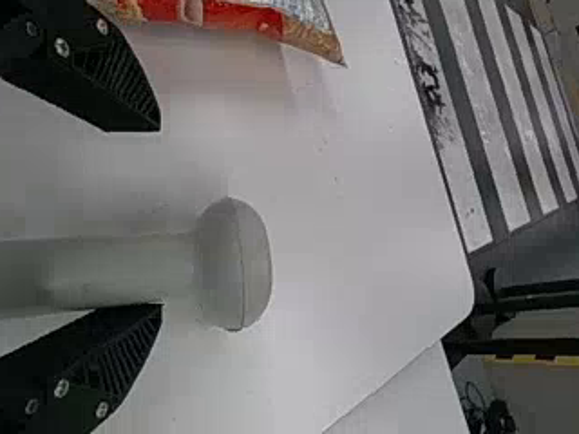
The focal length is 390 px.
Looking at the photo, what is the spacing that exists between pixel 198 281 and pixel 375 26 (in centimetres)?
41.2

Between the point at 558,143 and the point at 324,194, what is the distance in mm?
5022

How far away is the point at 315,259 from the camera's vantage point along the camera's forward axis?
31.4 centimetres

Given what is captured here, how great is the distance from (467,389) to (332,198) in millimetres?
1921

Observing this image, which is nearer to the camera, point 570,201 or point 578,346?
point 578,346

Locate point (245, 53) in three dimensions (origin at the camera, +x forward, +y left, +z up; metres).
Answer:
(0.313, 0.035, 0.131)

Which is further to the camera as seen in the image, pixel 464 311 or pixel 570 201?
pixel 570 201

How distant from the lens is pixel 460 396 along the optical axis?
1.804 metres

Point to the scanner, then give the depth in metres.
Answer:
(234, 263), 0.177 metres

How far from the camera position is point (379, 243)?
374 millimetres

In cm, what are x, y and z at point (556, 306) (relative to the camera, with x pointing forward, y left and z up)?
(178.1, -124.0, -41.6)

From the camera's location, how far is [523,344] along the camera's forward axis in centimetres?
119.6

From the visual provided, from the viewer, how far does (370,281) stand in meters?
0.353

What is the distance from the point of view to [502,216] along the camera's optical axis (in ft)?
8.739

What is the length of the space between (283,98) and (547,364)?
2104mm

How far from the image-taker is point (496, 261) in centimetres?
243.1

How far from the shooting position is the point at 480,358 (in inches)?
79.15

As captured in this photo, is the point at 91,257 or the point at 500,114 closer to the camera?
the point at 91,257
